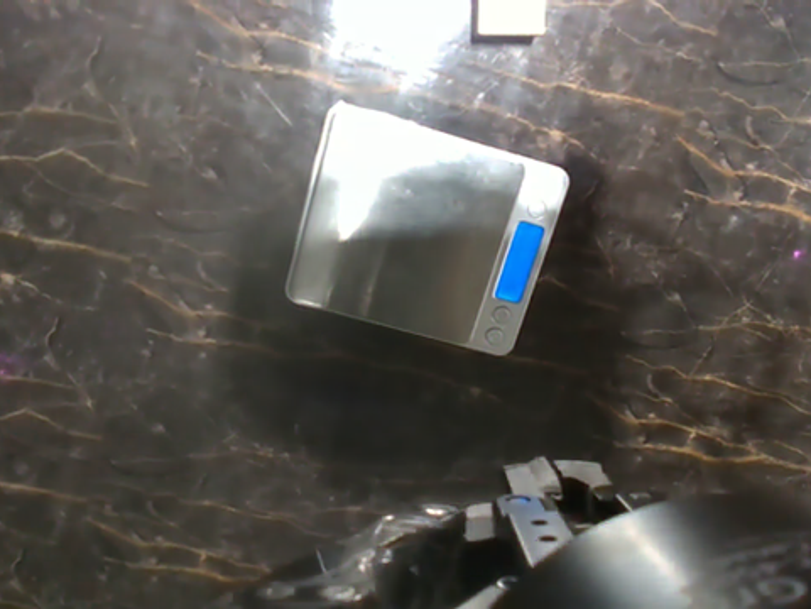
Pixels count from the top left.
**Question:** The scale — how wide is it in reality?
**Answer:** Approximately 129mm.

